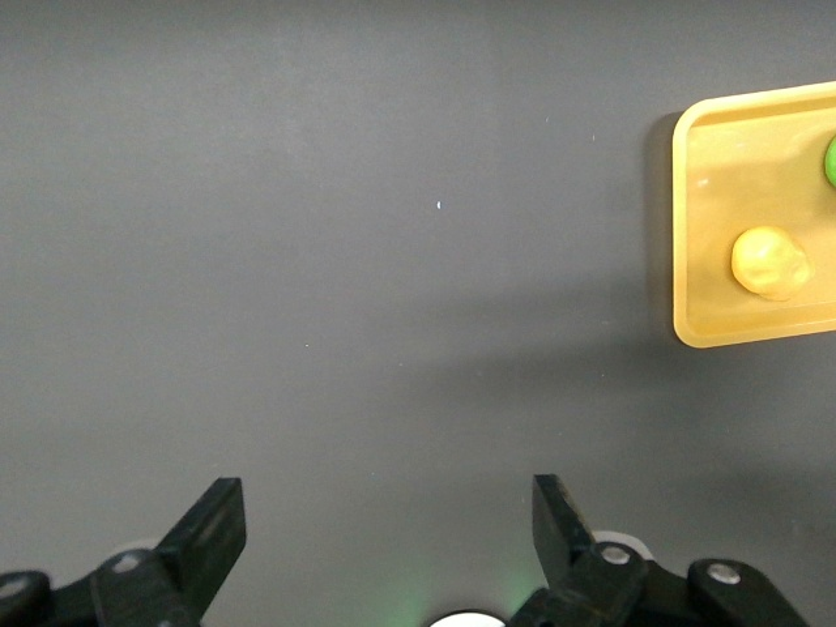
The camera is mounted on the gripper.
Calculate the distance from the potato near x=771, y=263 to the tray near x=692, y=261. Give it in inches. Write numbers in words. three inches
Would a 6 inches slot accommodate the potato widthwise? Return a boolean. true
